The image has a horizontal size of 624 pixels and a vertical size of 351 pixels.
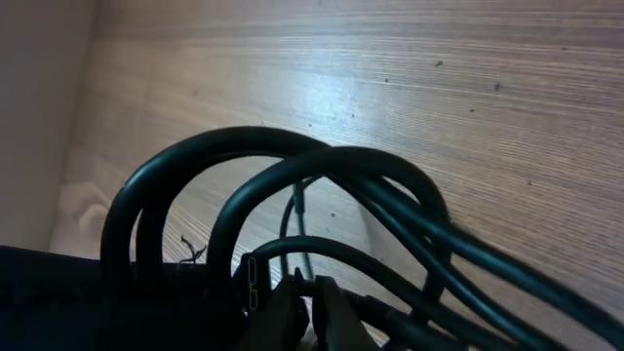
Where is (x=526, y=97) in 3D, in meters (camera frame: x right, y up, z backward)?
(0.170, 0.060, -0.244)

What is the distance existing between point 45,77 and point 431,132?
0.717 metres

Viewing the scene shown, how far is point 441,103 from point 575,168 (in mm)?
108

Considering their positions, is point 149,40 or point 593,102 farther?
point 149,40

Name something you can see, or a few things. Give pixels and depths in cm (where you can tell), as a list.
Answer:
- cables (331, 161)
- worktop (390, 68): 30.3 cm

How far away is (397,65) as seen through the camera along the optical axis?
0.983 ft

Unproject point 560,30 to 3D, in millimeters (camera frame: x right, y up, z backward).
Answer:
(189, 108, -235)

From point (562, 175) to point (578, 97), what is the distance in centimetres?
5.8

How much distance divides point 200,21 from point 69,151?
44.0cm

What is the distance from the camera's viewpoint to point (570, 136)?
0.748 feet

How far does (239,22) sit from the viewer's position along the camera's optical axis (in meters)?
0.416

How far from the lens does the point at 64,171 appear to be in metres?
0.671

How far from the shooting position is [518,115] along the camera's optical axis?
0.246 meters

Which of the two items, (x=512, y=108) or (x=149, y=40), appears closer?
(x=512, y=108)

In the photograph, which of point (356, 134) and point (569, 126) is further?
point (356, 134)

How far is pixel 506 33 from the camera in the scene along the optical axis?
25.3 centimetres

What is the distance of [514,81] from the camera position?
0.815ft

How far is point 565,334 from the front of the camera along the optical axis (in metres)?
0.223
